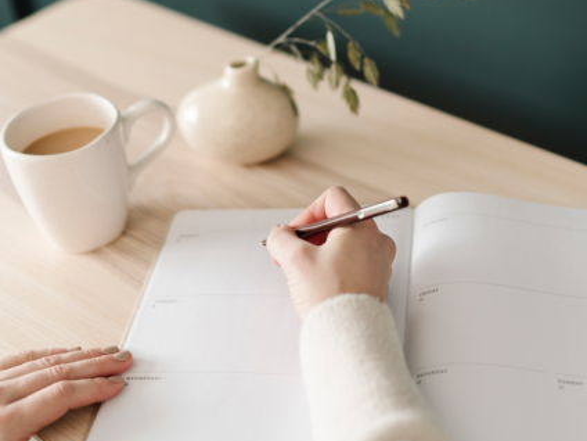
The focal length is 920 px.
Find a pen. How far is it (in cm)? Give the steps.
Position in the image: (350, 217)
Edge pixels: (262, 244), (407, 200)
Apparent span = √((407 - 262)² + (244 - 200)²) = 152 px
Physical span ≈ 11.1 cm
Depth = focal length × physical span / apparent span = 920 × 11.1 / 152 = 67.2 cm
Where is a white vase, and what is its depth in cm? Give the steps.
Position in the image: (238, 117)
Edge pixels: (177, 113), (296, 119)
Apparent span = √((296 - 177)² + (119 - 113)²) = 119 px
Physical span ≈ 10.8 cm
Depth = focal length × physical span / apparent span = 920 × 10.8 / 119 = 83.5 cm
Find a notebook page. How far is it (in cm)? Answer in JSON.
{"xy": [216, 362], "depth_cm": 66.3}
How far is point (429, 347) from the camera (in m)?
0.654
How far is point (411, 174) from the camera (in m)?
0.852
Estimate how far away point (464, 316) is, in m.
0.666
